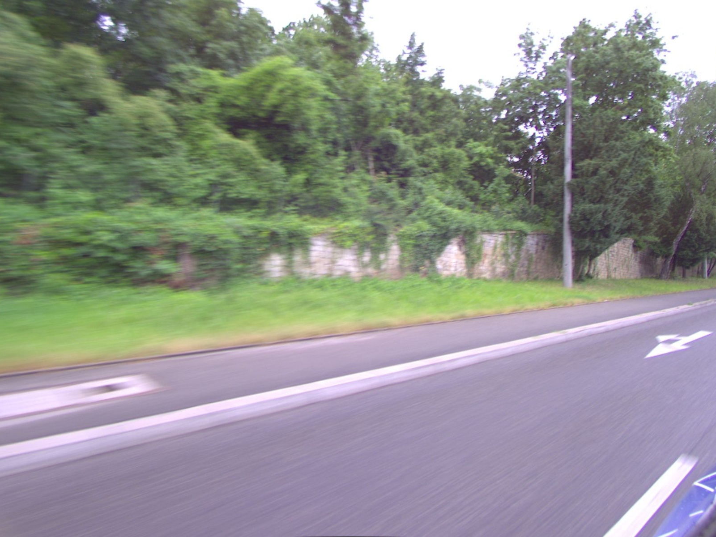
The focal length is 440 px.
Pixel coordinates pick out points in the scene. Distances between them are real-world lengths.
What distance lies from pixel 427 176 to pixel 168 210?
42.7 feet

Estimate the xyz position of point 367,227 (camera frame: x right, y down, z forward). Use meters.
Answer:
(0.34, -1.43, 15.80)

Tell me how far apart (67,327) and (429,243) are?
13417 millimetres

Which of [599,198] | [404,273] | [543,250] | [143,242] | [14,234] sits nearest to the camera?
[14,234]

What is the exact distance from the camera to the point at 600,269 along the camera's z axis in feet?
99.7

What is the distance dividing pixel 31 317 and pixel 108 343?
6.80ft

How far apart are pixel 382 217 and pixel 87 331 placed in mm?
10883

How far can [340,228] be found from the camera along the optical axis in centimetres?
1496

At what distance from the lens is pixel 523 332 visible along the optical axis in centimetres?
917

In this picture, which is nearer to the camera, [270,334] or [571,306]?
[270,334]

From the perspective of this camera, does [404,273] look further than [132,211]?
Yes

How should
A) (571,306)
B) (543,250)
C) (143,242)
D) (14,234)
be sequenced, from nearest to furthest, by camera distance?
(14,234), (143,242), (571,306), (543,250)

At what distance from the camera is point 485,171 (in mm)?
27085

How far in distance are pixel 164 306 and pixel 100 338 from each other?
266 cm

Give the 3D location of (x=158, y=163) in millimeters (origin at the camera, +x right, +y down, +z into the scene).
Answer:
(-6050, -3081, 13368)

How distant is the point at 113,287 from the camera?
1005 cm

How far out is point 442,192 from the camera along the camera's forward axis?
20.2m

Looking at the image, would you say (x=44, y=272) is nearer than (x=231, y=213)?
Yes

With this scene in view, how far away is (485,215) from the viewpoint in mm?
20865

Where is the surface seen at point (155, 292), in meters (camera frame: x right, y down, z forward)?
(-4.68, 0.54, 10.18)

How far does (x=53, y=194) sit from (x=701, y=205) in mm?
39620

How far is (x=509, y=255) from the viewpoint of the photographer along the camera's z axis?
22398mm

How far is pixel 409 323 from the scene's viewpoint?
10.0 m
